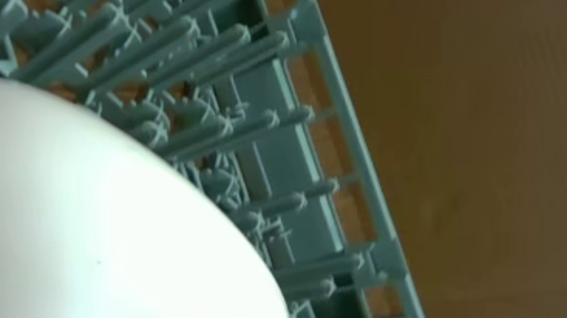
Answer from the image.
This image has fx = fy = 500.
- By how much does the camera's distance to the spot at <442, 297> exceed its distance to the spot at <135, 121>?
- about 28.8 cm
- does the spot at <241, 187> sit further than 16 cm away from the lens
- yes
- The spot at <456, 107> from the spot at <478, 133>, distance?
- about 3.4 cm
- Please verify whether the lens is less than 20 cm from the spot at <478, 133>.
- no
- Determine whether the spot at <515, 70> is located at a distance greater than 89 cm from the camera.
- no
